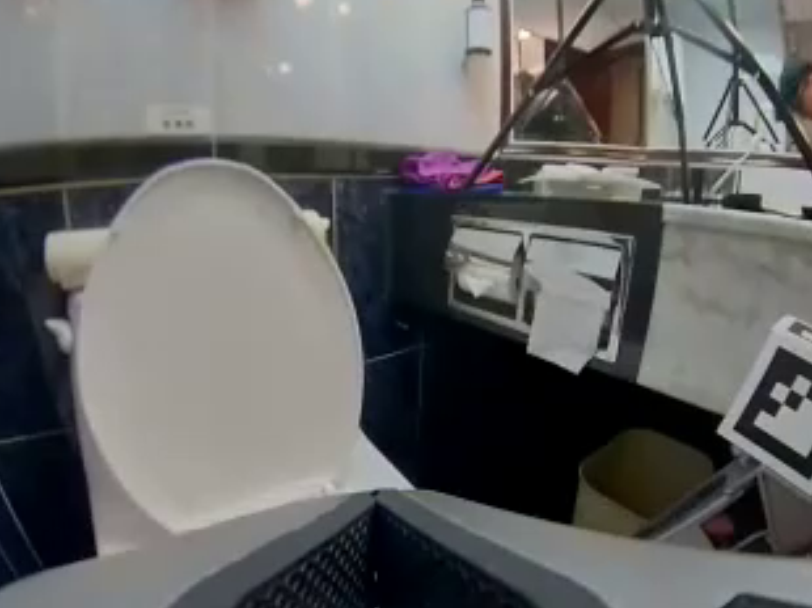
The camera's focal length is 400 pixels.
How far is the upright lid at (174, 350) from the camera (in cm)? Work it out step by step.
Actual size: about 35.5 cm
Endpoints: (70, 375), (354, 309)
Size in the image = sqrt((354 - 70)^2 + (375 - 309)^2) = 292 px
Distance from the camera = focal length * actual size / size in the image = 400 * 35.5 / 292 = 48.6 cm
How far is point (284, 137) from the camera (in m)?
0.669
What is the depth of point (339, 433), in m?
0.531
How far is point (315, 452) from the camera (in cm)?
51.4
